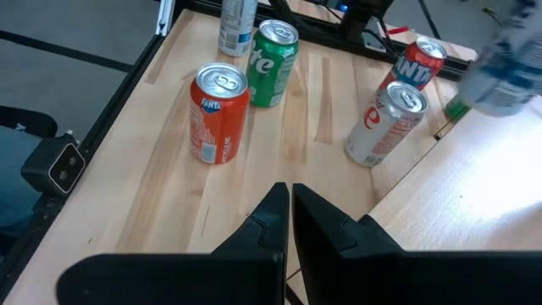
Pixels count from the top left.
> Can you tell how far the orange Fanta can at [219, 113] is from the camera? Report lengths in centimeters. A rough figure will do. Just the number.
29
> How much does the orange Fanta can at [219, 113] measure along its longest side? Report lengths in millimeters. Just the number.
126
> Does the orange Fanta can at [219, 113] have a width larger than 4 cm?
Yes.
